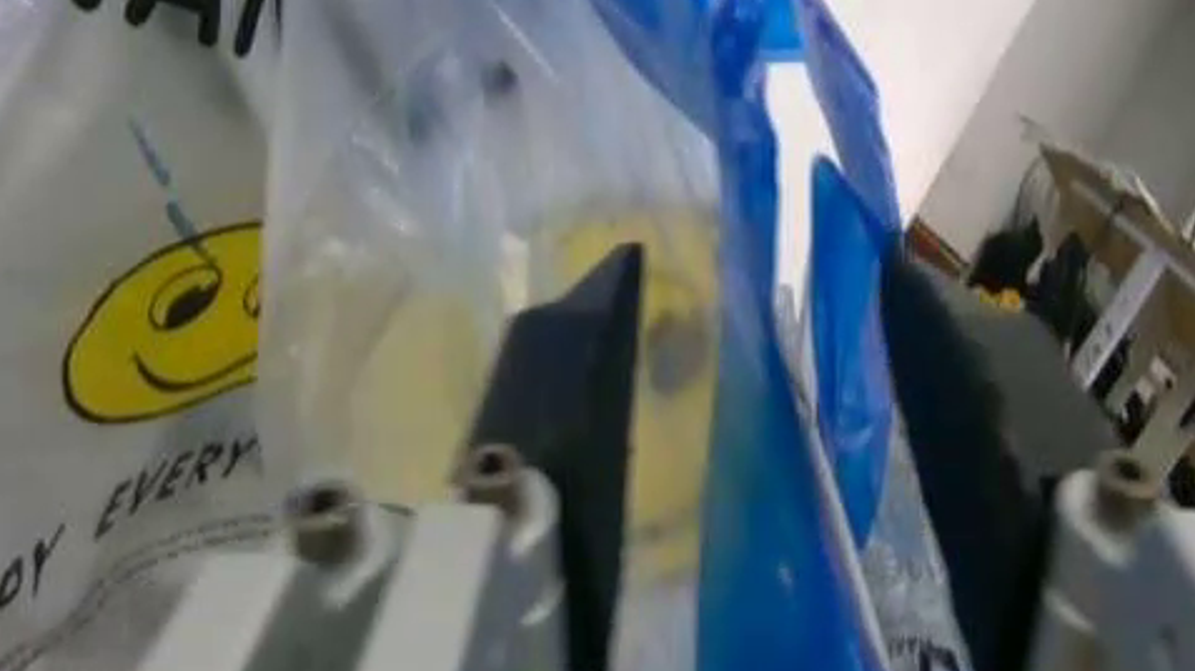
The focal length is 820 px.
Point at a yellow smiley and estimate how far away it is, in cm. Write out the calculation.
Pixel: (166, 341)
Edge pixels: (64, 367), (258, 298)
Span in the image = √((258 − 64)² + (367 − 298)²) = 206 px
Real span ≈ 5.7 cm
Distance from the camera = focal length × real span / span in the image = 820 × 5.7 / 206 = 22.7 cm
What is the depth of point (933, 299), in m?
0.122
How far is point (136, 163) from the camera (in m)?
0.202
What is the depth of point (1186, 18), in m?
5.301
